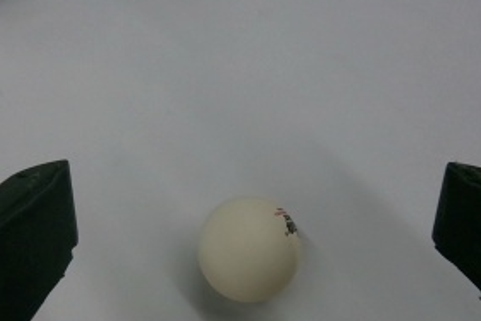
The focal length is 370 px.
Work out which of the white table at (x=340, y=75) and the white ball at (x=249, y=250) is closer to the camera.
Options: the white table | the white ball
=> the white ball
